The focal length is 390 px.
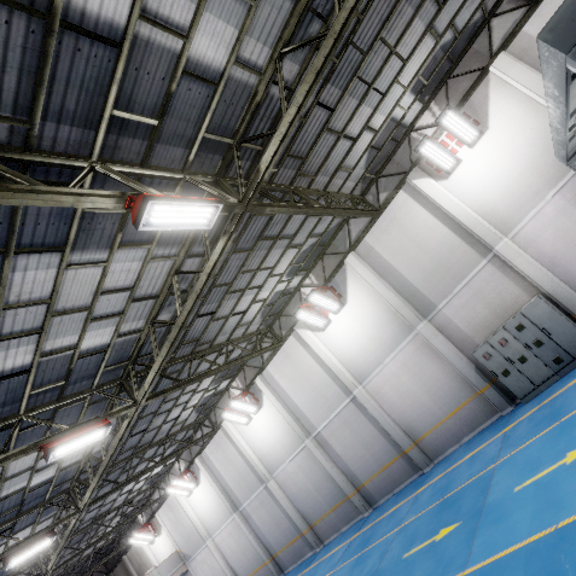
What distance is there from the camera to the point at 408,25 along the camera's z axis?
9.66 metres

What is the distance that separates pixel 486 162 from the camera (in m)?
12.3

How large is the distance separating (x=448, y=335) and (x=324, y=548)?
12263mm

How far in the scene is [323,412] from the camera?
1752 centimetres

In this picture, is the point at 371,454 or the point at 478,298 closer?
the point at 478,298

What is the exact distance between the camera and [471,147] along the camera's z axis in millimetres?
12388

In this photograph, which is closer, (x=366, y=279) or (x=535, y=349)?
(x=535, y=349)

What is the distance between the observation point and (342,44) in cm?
871

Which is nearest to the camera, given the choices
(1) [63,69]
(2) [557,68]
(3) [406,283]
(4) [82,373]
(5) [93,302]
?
(2) [557,68]

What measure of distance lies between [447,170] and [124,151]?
1022cm

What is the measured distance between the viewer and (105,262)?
8.62 meters

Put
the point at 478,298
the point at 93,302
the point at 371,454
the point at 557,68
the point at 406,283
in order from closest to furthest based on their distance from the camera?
the point at 557,68
the point at 93,302
the point at 478,298
the point at 406,283
the point at 371,454

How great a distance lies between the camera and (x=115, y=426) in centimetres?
1522

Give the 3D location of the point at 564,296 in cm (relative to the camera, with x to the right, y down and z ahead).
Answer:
(840, 26, 1130)

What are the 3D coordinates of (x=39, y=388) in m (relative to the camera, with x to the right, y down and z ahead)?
(-6.40, 2.61, 10.26)

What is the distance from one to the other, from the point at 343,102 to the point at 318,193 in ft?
9.58

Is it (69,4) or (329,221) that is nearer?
(69,4)

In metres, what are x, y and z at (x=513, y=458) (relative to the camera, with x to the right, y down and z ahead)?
(5.60, 4.21, 9.16)

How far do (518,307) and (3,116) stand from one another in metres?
13.6

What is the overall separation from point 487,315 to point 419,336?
8.26 feet

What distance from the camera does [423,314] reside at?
46.5ft

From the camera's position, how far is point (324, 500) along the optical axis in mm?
18191

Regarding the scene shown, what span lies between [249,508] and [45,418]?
1403 cm
